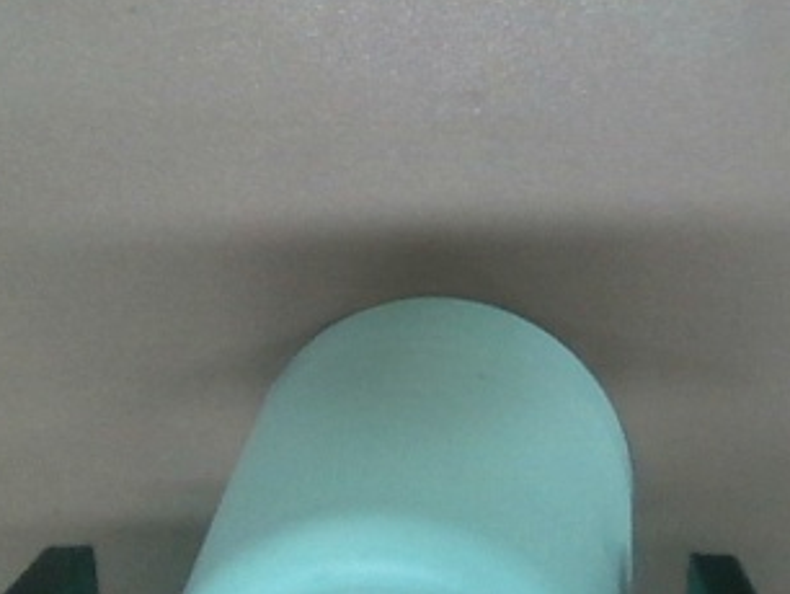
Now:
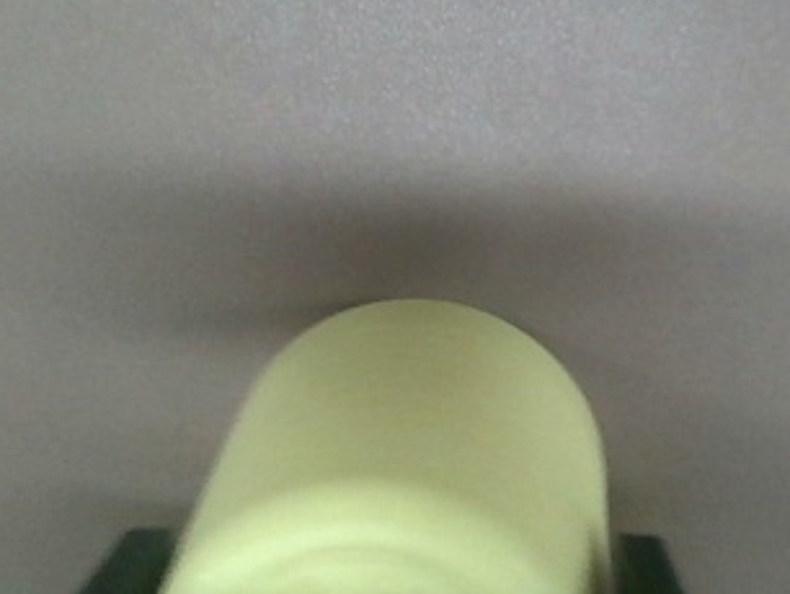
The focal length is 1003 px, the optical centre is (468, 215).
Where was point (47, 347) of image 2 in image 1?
out of view
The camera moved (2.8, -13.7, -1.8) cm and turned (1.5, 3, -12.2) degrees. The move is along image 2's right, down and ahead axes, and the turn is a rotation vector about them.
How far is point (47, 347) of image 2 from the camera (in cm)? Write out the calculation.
In image 1: out of view, so can't triangulate
Estimated depth ≈ 20.0 cm
